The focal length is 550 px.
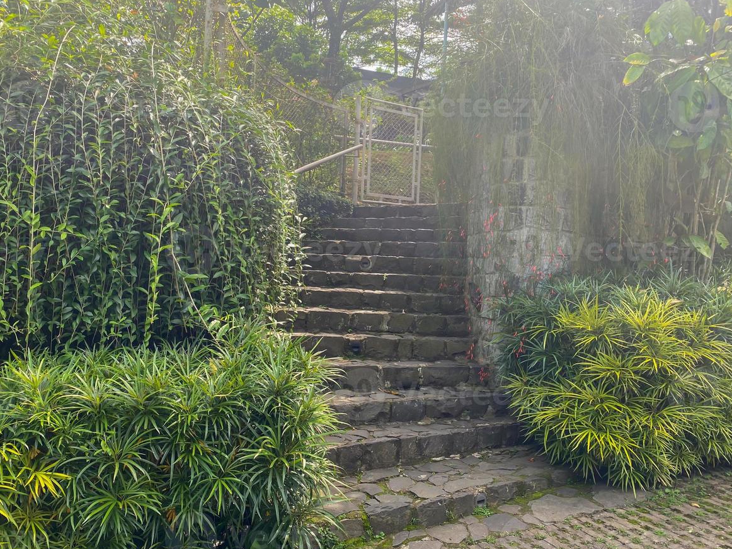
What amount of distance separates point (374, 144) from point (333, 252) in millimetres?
3199

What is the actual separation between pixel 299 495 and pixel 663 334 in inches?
94.0

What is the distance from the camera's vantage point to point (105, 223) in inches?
101

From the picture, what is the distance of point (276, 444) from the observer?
2199mm

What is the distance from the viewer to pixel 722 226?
5385 millimetres

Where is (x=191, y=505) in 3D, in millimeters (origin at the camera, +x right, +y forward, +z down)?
(-663, 2075, 876)

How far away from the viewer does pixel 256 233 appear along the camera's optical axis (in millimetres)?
3120

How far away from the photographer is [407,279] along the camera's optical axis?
5.14m

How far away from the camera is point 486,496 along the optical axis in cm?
312

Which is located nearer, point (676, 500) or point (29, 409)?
point (29, 409)

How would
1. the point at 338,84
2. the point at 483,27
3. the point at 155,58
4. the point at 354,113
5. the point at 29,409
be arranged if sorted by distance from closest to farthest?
the point at 29,409, the point at 155,58, the point at 483,27, the point at 354,113, the point at 338,84

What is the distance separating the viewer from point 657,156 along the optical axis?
4328 mm

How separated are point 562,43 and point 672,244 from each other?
1880 mm

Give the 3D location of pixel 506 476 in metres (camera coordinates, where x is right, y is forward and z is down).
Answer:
(0.83, 3.31, 1.21)

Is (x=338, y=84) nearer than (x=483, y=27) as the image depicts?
No

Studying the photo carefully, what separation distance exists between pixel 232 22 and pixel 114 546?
4.76 metres

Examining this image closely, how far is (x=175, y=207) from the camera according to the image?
9.01ft

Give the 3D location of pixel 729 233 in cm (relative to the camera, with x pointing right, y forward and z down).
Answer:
(353, 545, -40)

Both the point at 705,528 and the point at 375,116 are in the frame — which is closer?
the point at 705,528

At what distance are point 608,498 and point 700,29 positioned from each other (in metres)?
3.42

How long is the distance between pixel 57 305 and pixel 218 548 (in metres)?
1.34

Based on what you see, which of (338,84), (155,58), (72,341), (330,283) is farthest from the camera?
(338,84)

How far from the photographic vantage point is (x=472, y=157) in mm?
4715
